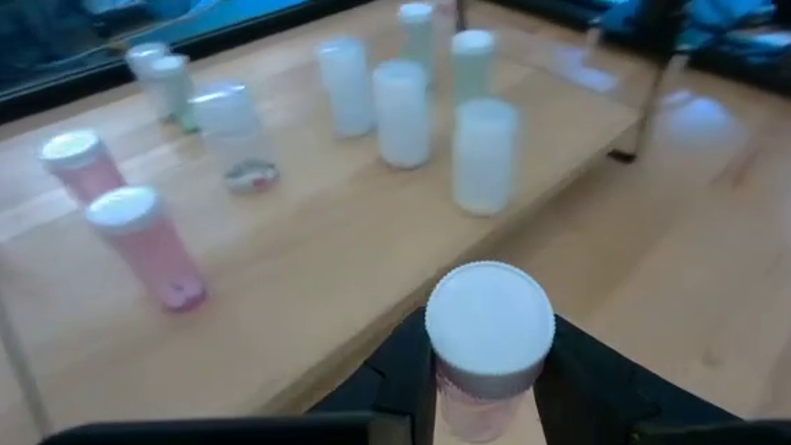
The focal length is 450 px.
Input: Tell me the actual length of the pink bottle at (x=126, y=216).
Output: Approx. 6.7 cm
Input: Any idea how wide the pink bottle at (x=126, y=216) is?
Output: Approx. 2.5 cm
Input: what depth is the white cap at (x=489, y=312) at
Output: Approx. 9.3 cm
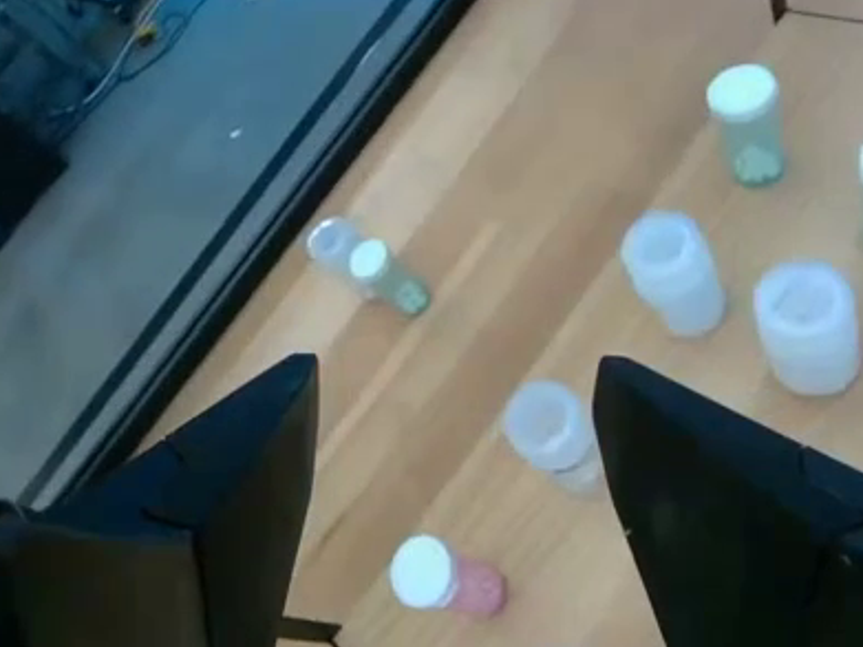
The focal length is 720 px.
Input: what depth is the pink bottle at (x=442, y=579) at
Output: Approx. 27.3 cm
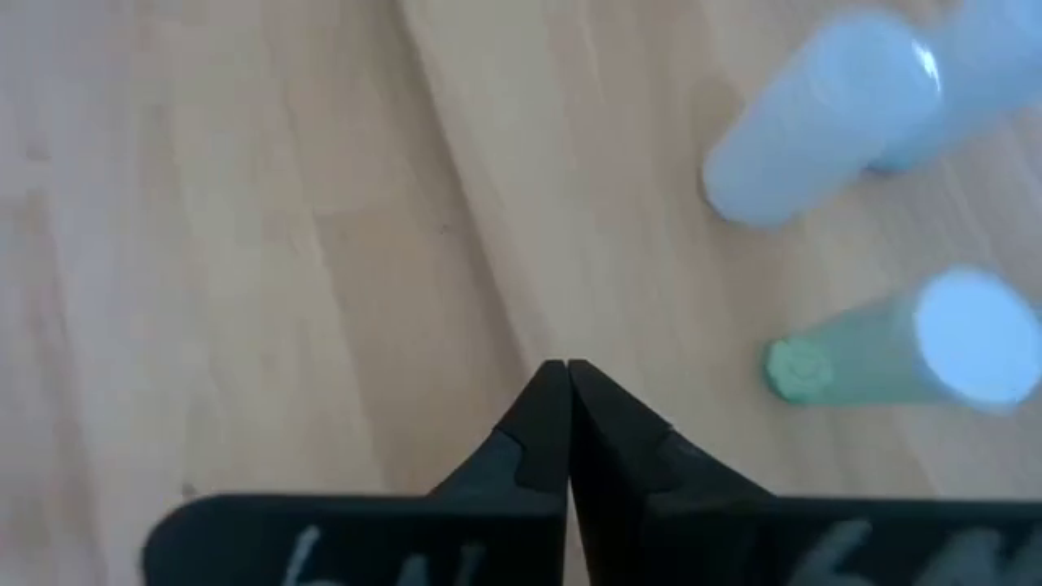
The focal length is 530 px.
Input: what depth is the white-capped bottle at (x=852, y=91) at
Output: Approx. 11.9 cm
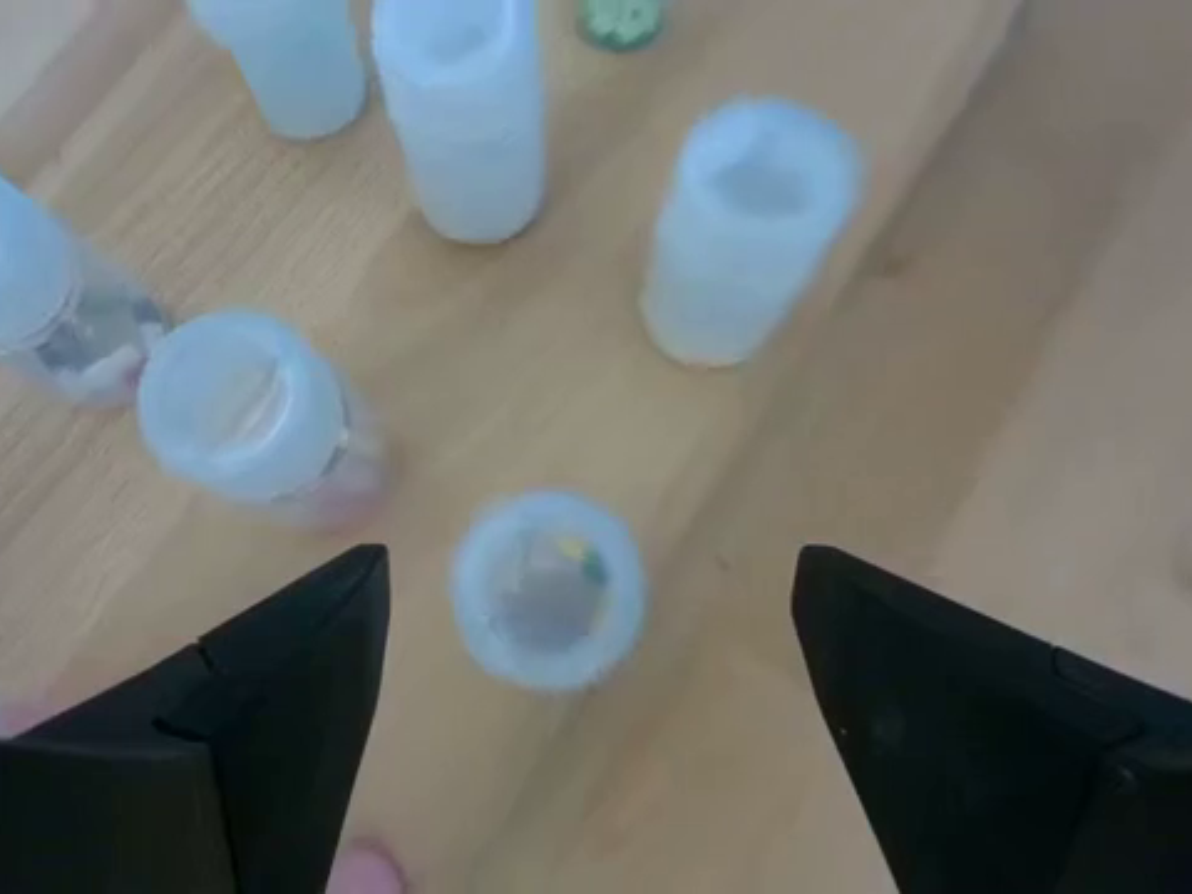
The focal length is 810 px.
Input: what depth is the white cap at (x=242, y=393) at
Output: Approx. 14.0 cm
